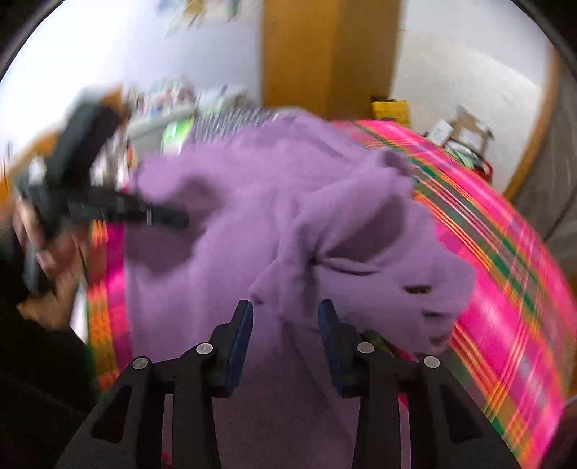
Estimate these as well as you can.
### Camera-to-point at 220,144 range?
34.9 centimetres.

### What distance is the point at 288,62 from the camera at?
95.5 centimetres.

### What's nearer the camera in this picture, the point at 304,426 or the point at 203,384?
The point at 203,384.

